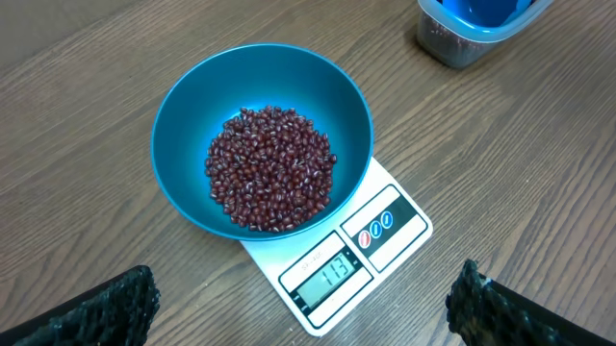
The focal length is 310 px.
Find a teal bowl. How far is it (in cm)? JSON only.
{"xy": [255, 76], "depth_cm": 28.7}
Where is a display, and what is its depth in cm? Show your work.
Pixel: (330, 275)
Edges: (303, 299), (349, 260)
Size in pixels = √((349 − 303)² + (299 − 260)²) = 60 px
Actual size ≈ 5.2 cm
Distance = focal length × actual size ÷ size in pixels = 310 × 5.2 ÷ 60 = 26.9 cm
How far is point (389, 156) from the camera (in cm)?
34.0
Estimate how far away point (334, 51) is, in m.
0.395
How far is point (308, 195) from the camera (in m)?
0.268
